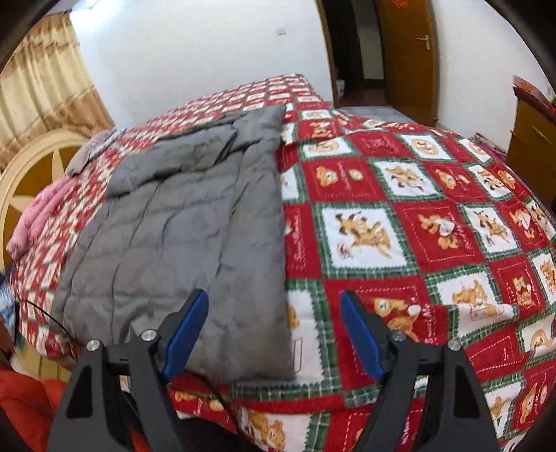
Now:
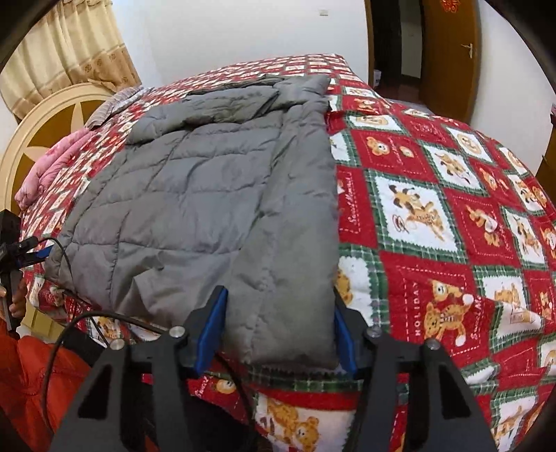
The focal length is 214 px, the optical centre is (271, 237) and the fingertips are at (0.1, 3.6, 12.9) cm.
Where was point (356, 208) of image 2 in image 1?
[302, 244]
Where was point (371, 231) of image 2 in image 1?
[316, 264]
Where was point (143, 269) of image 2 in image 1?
[137, 315]
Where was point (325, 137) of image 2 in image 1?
[274, 180]
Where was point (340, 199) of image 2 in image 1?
[286, 240]
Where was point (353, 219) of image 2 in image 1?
[298, 256]
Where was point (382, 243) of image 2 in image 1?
[326, 273]
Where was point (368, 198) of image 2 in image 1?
[314, 233]
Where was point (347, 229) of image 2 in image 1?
[293, 266]
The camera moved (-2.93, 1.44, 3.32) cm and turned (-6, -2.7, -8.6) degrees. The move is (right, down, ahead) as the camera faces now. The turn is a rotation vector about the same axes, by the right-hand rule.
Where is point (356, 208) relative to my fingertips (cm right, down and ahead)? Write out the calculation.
Same point in image 1: (302, 244)
Lens distortion: too large to triangulate
Estimated depth: about 15.9 cm
Right of the camera: about 6.7 cm
Down from the camera: about -2.4 cm
From the fingertips = (right, down, depth) - fingertips = (6.7, -2.4, 15.9) - (0.1, 3.6, 12.9) = (6.6, -6.0, 3.0) cm
Would the fingertips close on that exact spot? no
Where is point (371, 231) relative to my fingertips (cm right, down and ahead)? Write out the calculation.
Same point in image 1: (316, 264)
Lens distortion: too large to triangulate
Estimated depth: about 14.5 cm
Right of the camera: about 7.4 cm
Down from the camera: about -0.5 cm
From the fingertips = (right, down, depth) - fingertips = (7.4, -0.5, 14.5) - (0.1, 3.6, 12.9) = (7.3, -4.1, 1.6) cm
Would the fingertips close on that exact spot? no
